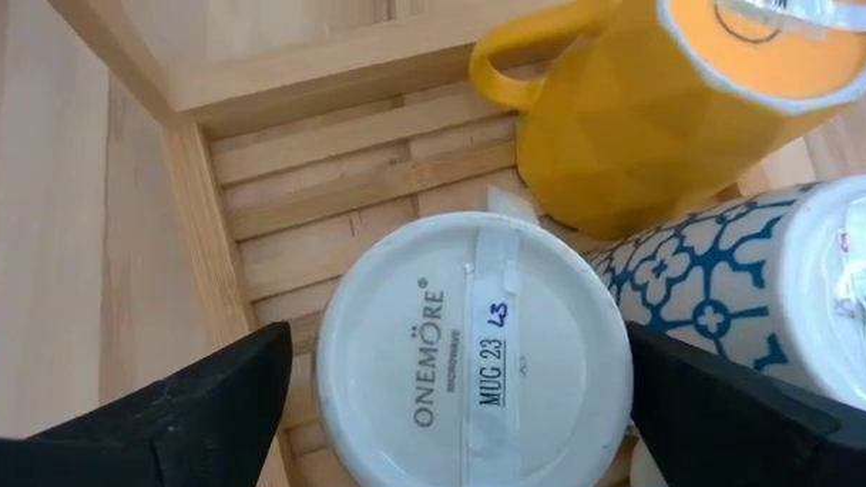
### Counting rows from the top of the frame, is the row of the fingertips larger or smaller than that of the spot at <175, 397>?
Smaller

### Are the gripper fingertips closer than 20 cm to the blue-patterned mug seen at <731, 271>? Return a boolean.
True

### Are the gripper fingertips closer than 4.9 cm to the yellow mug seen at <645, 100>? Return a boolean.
False

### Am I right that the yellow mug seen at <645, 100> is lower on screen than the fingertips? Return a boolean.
False

